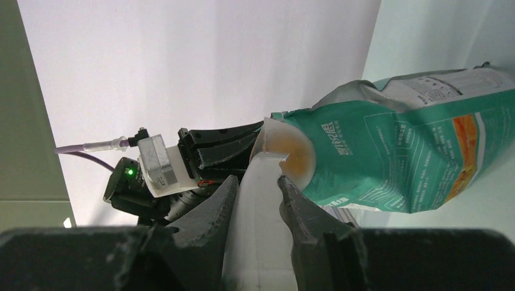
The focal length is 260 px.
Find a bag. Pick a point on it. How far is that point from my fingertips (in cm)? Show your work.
Where the fingertips would meet: pixel (258, 177), depth: about 14.9 cm
Bag: pixel (408, 133), depth: about 27.4 cm
Forward = object depth - fingertip depth = 27.4 - 14.9 = 12.5 cm
Right of the fingertips: about 15.7 cm
Down from the fingertips: about -3.1 cm
Total distance = sqrt(forward^2 + right^2 + down^2) = sqrt(12.5^2 + 15.7^2 + (-3.1)^2) = 20.3 cm
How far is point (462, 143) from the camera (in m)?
0.28
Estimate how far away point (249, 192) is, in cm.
11.8
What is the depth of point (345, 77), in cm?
82.4
